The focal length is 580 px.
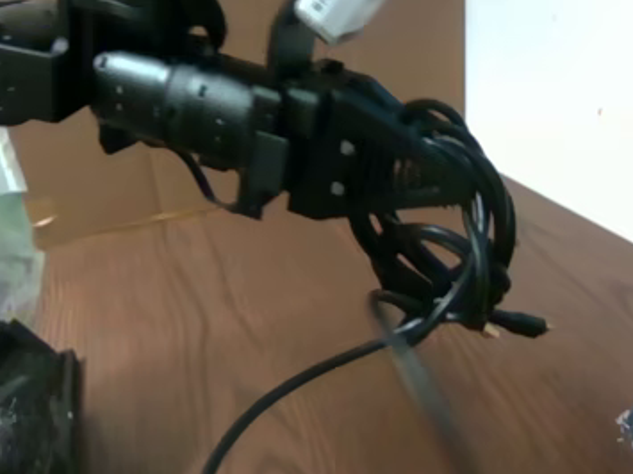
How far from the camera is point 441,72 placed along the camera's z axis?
3.526 ft

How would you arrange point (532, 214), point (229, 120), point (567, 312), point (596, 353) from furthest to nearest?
point (532, 214) → point (567, 312) → point (596, 353) → point (229, 120)

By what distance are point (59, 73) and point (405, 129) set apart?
172mm

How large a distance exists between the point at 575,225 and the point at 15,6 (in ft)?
2.577

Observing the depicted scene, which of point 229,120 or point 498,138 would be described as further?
point 498,138

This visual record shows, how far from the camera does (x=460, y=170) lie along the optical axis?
272 millimetres

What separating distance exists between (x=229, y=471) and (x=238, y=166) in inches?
13.44

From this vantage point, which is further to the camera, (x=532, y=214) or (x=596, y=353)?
(x=532, y=214)

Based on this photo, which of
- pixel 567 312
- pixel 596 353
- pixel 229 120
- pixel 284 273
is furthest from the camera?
pixel 284 273

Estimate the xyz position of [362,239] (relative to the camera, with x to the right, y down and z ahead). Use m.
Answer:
(0.025, 0.001, 0.315)

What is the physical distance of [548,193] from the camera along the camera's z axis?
37.41 inches

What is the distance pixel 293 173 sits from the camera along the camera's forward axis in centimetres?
27.7

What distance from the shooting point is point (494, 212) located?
275 mm

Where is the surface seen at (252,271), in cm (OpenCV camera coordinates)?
(-9.2, 5.0, 84.3)

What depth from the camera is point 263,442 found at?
551mm

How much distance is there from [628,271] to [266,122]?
648 millimetres

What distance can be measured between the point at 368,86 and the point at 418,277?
0.105m

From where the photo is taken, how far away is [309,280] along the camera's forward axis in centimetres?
80.5

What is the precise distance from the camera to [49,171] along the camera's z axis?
0.971 metres

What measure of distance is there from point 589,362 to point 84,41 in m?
0.553

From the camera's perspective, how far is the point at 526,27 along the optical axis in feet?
2.991

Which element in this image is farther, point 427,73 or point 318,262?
point 427,73

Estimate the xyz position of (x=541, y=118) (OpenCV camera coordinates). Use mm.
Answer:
(365, -193, 926)
